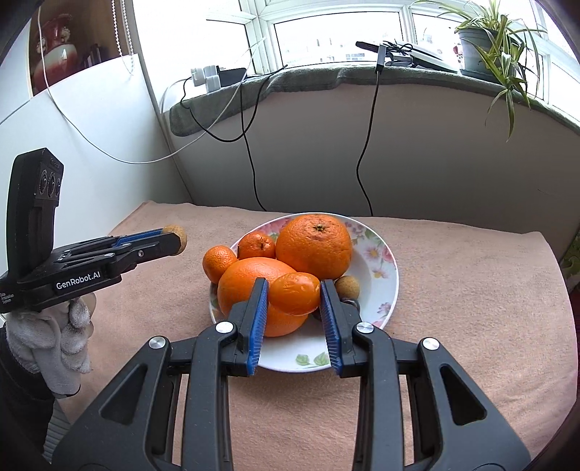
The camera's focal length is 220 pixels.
How far does the camera sit from the small mandarin near x=294, y=294, in centimeters? Format: JSON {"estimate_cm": 10.9}
Does the spot at pixel x=183, y=324 lie farther from the camera than the spot at pixel x=223, y=336? Format: JSON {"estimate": true}
Please determine how far apart the spot at pixel x=183, y=324 and the small mandarin near x=294, y=294 are. Answer in centimeters. Format: JSON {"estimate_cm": 17.4}
From the camera's viewpoint, is the spot at pixel x=222, y=204 closer in than the spot at pixel x=344, y=314? Format: JSON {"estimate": false}
Checking: how far is the spot at pixel x=268, y=404 from the spot at pixel x=455, y=237, in centimeters? Format: JSON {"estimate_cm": 27.5}
Of the spot at pixel x=221, y=234 and the spot at pixel x=268, y=404, which has the smaller depth? Format: JSON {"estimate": "spot at pixel x=268, y=404"}
how far away is the spot at pixel x=455, y=237 from the camera in this shot
Answer in centimeters. Format: JSON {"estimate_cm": 22.6}
